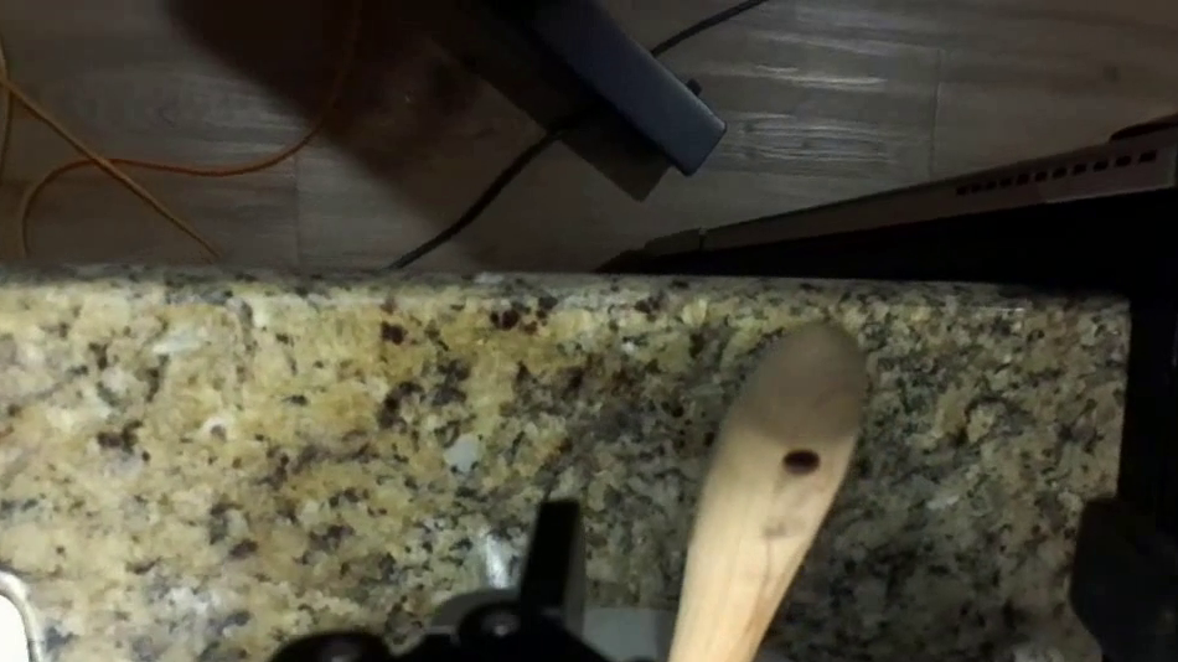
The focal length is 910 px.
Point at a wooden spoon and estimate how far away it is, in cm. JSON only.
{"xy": [789, 429], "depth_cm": 14.1}
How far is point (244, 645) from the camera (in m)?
0.29
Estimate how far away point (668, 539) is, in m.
0.33
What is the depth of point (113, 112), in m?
1.00
